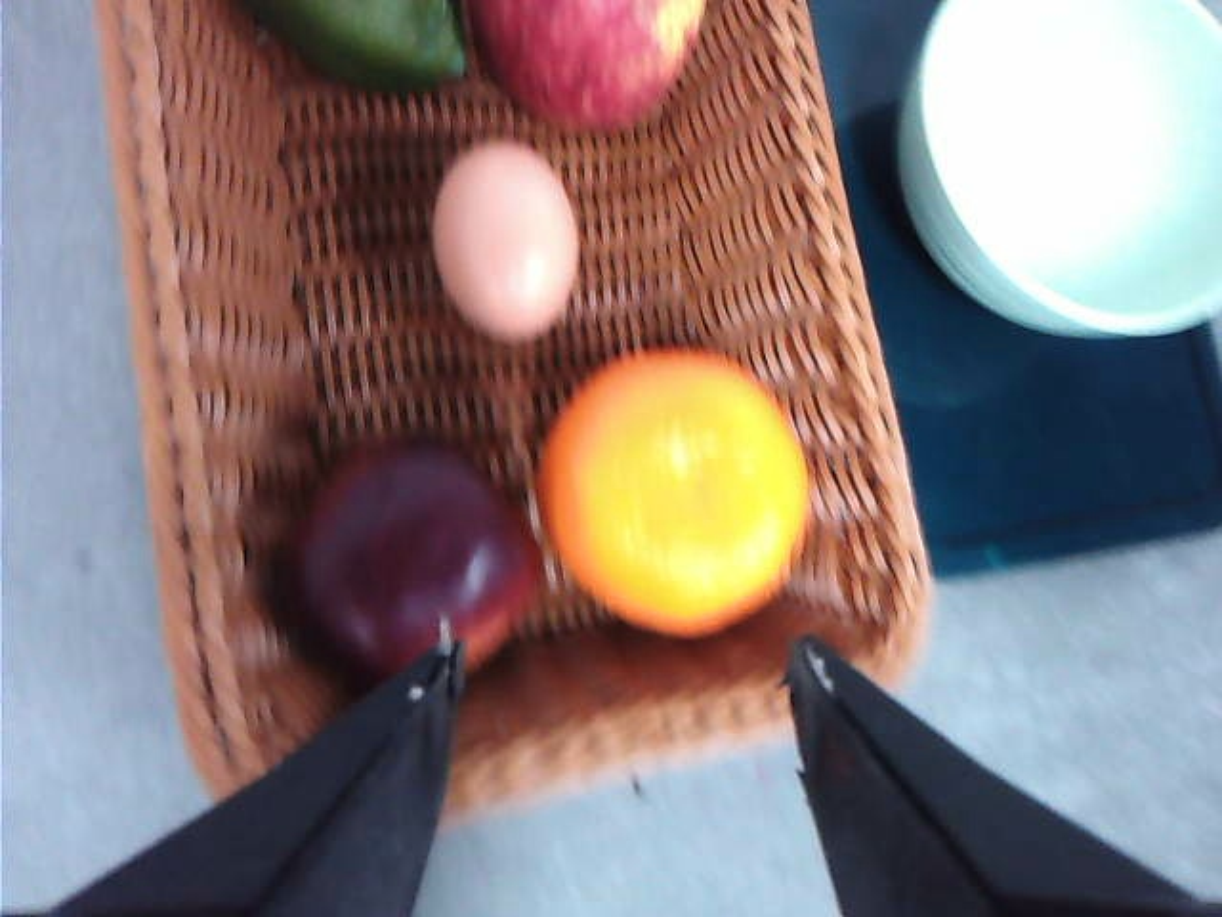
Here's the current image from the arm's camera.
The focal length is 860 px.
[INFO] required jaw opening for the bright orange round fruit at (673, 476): 78 mm
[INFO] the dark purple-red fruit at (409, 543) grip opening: 60 mm
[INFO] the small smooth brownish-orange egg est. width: 42 mm
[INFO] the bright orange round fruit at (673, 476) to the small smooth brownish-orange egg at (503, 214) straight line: 92 mm
